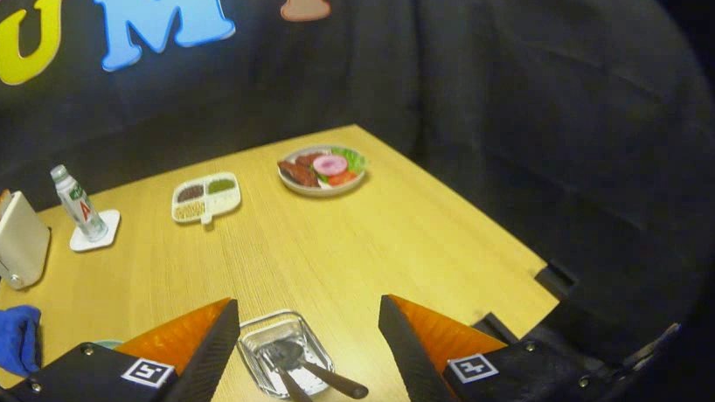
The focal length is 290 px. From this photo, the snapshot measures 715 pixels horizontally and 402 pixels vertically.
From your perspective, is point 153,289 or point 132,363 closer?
point 132,363

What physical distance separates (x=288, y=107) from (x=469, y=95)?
496mm

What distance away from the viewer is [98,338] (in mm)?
250

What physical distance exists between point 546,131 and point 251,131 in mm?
750

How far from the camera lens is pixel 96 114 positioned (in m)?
0.480

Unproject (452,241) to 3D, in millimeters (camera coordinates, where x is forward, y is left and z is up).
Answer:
(484, -169, -82)

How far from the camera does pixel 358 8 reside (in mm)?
645

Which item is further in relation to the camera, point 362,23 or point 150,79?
point 362,23

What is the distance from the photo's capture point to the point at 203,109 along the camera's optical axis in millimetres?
642

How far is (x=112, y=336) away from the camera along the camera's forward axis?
26.5 centimetres

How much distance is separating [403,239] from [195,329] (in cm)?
42.2

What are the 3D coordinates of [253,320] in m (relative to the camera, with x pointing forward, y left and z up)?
(0.340, 0.135, -0.189)

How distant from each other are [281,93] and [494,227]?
25.75 inches

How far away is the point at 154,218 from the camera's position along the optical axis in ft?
1.718

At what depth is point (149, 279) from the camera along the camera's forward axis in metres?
0.381

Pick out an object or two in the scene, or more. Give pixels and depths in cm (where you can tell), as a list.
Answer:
- blue cloth (13,338)
- small clear square plate (260,334)
- cream toaster (13,240)
- divided white tray (205,198): 57.2 cm
- white coaster (96,232): 43.0 cm

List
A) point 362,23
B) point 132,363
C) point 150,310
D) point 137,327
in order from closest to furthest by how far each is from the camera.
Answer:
1. point 132,363
2. point 137,327
3. point 150,310
4. point 362,23

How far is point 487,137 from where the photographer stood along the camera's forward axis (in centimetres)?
63.0
